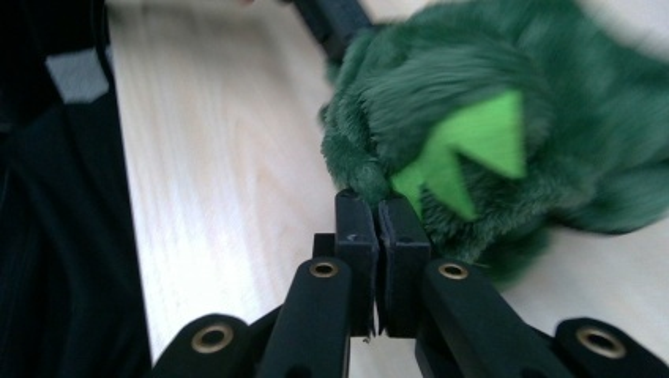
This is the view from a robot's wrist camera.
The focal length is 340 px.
### Check whether the spot at pixel (51, 285) lies at a greater depth than the spot at pixel (248, 140).
yes

### Quick one: depth of the spot at pixel (257, 273)? Answer in a sentence.
Seen from the camera, the spot at pixel (257, 273) lies at a depth of 0.159 m.

### Please report the distance between the lens and the spot at pixel (482, 219). Answer in a sentence.
The spot at pixel (482, 219) is at a depth of 0.095 m.

### Give me the range from the camera to the spot at pixel (246, 255). Answer in a sentence.
The spot at pixel (246, 255) is at a depth of 0.164 m.

### distance the spot at pixel (482, 219) and the spot at pixel (276, 74)
Answer in a sentence.
The straight-line distance between the spot at pixel (482, 219) and the spot at pixel (276, 74) is 0.183 m.

